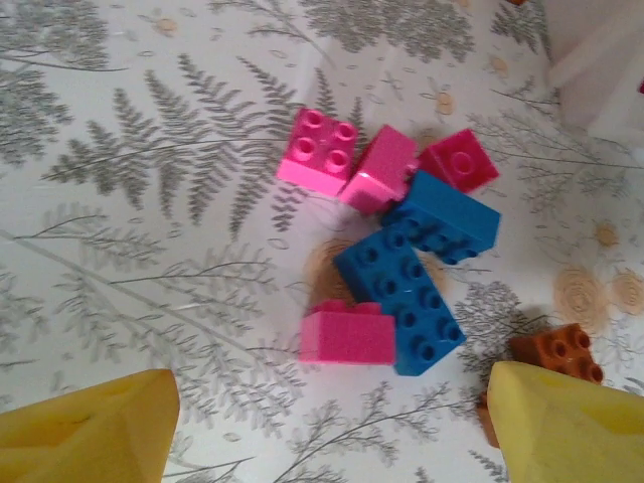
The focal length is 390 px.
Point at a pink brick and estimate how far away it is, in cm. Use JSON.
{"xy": [457, 160], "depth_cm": 20.8}
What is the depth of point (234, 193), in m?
0.187
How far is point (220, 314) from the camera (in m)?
0.169
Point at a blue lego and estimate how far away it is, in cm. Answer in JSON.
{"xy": [380, 269], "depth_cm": 17.7}
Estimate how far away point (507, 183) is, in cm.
23.9
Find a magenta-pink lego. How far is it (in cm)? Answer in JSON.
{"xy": [340, 334], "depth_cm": 15.0}
